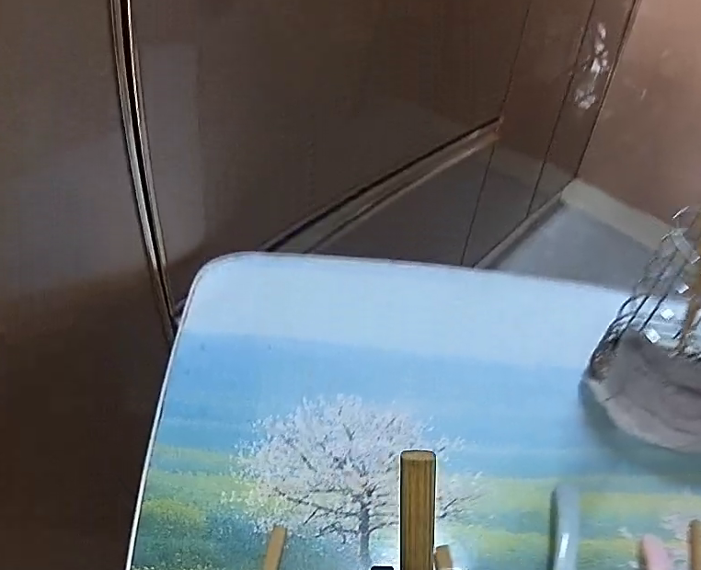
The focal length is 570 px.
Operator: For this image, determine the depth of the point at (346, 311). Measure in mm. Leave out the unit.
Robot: 403
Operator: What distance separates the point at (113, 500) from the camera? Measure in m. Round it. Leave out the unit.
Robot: 0.46
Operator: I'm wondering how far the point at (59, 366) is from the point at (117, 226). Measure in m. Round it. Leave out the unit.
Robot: 0.10
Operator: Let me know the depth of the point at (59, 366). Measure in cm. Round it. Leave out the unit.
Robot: 36
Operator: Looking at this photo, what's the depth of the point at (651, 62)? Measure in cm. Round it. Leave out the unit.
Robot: 110
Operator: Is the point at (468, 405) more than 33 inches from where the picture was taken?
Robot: Nope
